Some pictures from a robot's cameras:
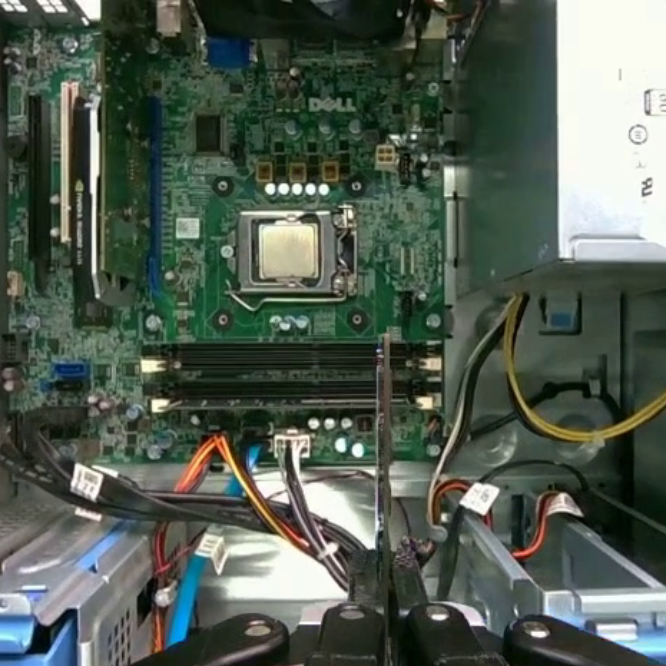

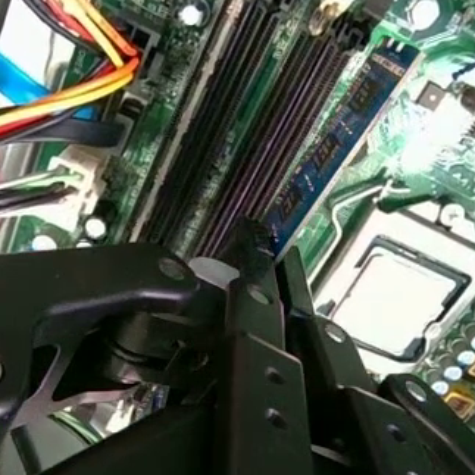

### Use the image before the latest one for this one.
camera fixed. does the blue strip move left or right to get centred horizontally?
right

